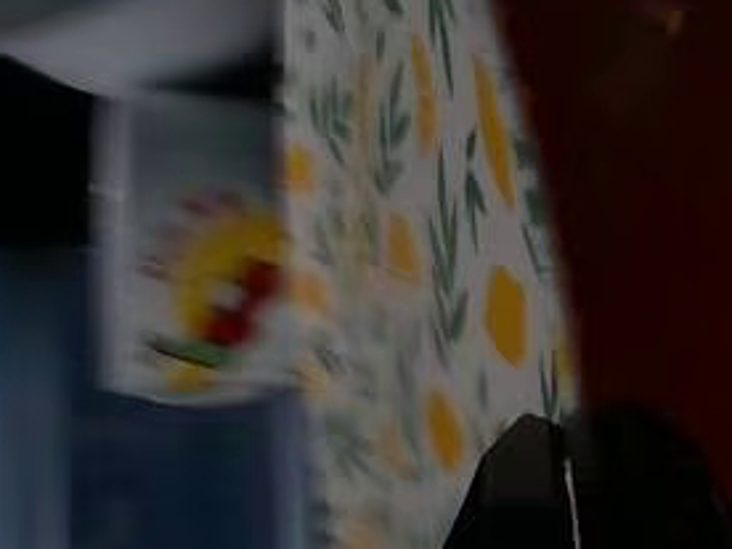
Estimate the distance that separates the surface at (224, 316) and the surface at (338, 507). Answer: 2.7 in
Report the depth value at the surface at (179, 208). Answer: 10.9 in
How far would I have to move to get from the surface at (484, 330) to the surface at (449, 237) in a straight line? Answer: 0.8 in
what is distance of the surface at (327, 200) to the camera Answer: 8.6 in
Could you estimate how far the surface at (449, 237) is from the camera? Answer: 6.1 in
